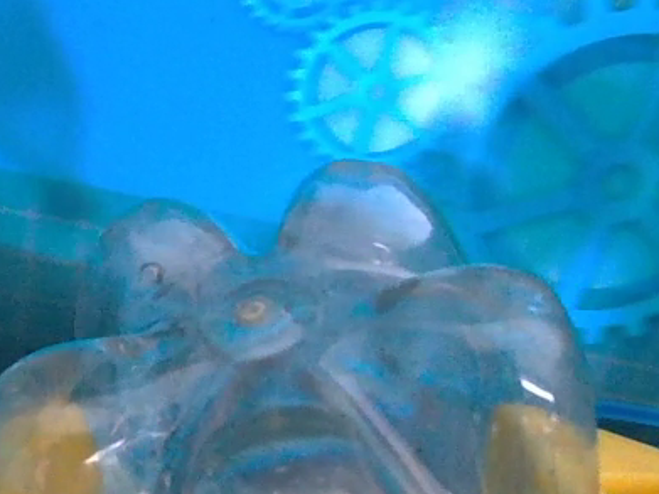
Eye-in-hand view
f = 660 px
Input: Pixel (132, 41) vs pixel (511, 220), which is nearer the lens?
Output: pixel (132, 41)
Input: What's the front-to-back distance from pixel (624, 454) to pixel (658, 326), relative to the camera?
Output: 19.8 in
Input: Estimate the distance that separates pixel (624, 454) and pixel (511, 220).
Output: 18.2 in
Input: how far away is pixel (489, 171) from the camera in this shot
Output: 19.9 in
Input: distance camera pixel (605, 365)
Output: 23.4 in
